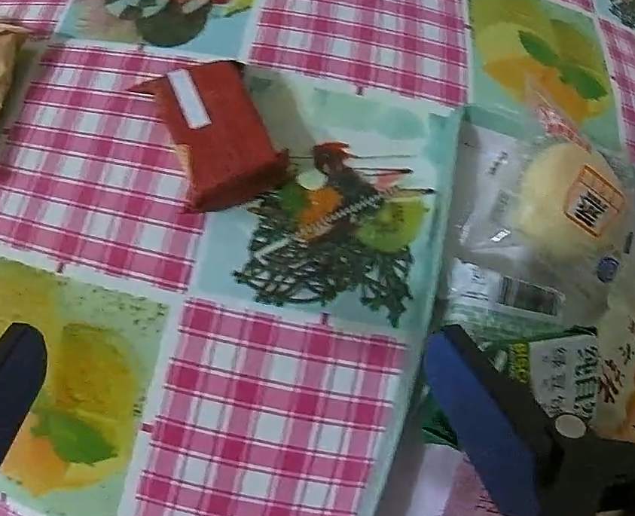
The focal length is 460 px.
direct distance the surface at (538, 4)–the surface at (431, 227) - 19.8 cm
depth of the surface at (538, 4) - 26.8 cm
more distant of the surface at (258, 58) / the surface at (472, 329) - the surface at (258, 58)
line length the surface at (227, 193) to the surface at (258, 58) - 8.6 cm
